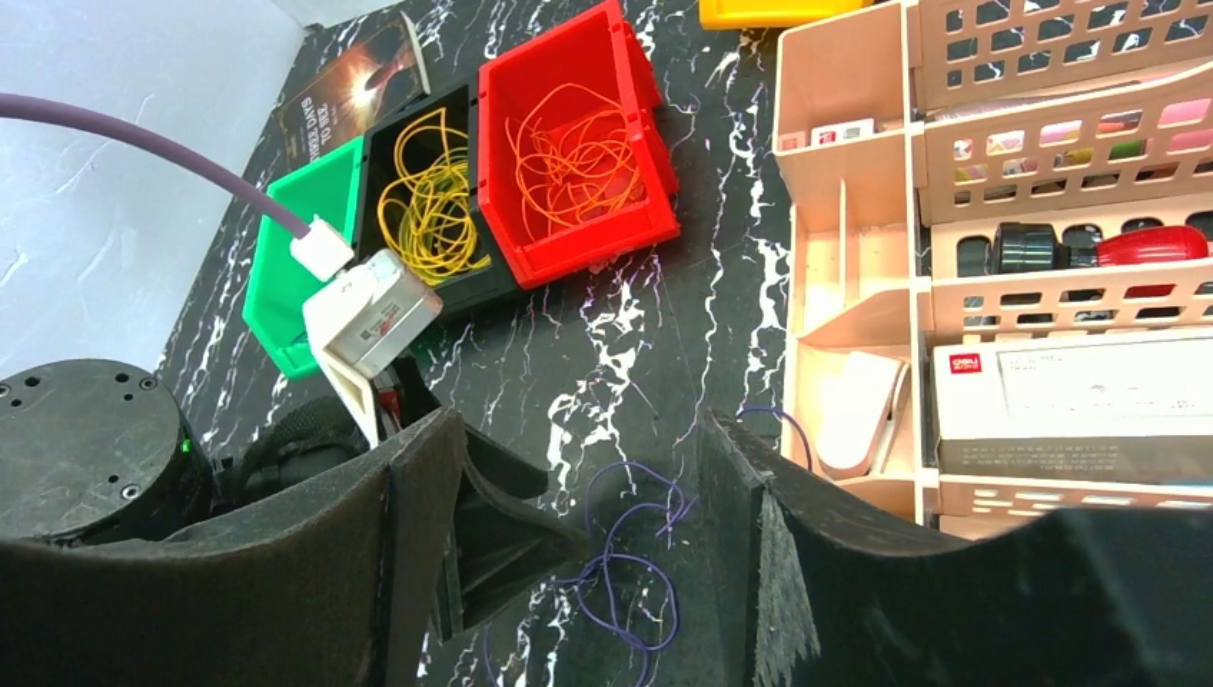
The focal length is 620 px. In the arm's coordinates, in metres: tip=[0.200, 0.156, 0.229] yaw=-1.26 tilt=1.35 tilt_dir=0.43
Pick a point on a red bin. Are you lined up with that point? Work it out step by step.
Red bin: pixel (617, 179)
Where the gripper would land, going straight down: (790, 541)
Error right in the picture ≈ -0.090 m
Error up in the picture ≈ 0.273 m
Picture right, in the arm's axes = (cos(yaw), sin(yaw)) = (cos(-1.26), sin(-1.26)) = (0.306, -0.952)
Picture up, in the arm's axes = (-sin(yaw), cos(yaw)) = (0.952, 0.306)
Move = error right · picture right + error up · picture up = -0.090 · (0.306, -0.952) + 0.273 · (0.952, 0.306) = (0.232, 0.169) m
New position = tip + move = (0.200, 0.156) + (0.232, 0.169) = (0.432, 0.325) m
Length of the move = √(0.232² + 0.169²) = 0.287 m
Lined up (within 0.02 m)? 0.287 ≥ 0.02, so no
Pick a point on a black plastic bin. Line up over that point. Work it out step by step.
Black plastic bin: pixel (487, 285)
Where the gripper would land, going straight down: (790, 541)
Error right in the picture ≈ -0.182 m
Error up in the picture ≈ 0.190 m
Picture right, in the arm's axes = (cos(yaw), sin(yaw)) = (cos(-1.26), sin(-1.26)) = (0.306, -0.952)
Picture up, in the arm's axes = (-sin(yaw), cos(yaw)) = (0.952, 0.306)
Move = error right · picture right + error up · picture up = -0.182 · (0.306, -0.952) + 0.190 · (0.952, 0.306) = (0.125, 0.231) m
New position = tip + move = (0.200, 0.156) + (0.125, 0.231) = (0.325, 0.387) m
Length of the move = √(0.125² + 0.231²) = 0.263 m
Already lined up (within 0.02 m)? 0.263 ≥ 0.02, so no
